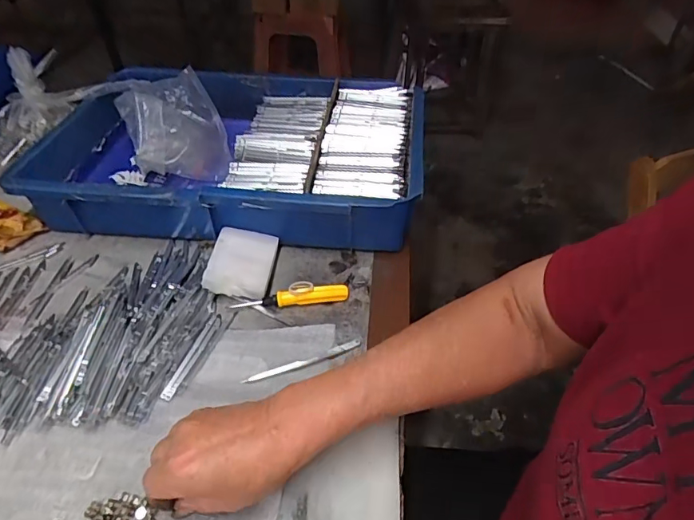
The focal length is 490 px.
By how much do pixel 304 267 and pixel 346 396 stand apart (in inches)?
8.58

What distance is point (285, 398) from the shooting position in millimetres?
326

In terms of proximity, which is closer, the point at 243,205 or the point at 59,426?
the point at 59,426

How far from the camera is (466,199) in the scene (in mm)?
1510

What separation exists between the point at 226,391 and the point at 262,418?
0.327 feet

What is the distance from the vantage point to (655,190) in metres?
0.830

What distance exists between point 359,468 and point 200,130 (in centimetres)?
45.2

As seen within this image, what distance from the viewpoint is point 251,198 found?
1.564 ft

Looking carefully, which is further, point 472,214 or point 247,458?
point 472,214

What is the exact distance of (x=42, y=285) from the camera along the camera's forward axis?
495 millimetres

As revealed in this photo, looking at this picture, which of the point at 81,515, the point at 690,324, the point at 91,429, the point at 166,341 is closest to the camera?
the point at 690,324

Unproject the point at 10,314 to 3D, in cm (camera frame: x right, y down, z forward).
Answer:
(-31.4, 5.2, 47.0)

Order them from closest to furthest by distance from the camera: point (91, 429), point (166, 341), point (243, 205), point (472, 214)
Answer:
point (91, 429), point (166, 341), point (243, 205), point (472, 214)

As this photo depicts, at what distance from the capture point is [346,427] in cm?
31.4

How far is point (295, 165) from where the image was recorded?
0.559m

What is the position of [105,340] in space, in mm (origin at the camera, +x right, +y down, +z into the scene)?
(-203, 69, 420)

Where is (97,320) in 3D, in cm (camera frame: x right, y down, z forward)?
(-21.6, 5.3, 43.3)

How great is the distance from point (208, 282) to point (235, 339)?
62 millimetres

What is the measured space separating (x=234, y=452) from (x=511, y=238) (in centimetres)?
129.5

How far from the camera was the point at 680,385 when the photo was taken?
20.3cm

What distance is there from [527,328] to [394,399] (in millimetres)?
104

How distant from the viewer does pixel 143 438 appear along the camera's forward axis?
1.231 ft

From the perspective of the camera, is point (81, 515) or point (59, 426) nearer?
point (81, 515)
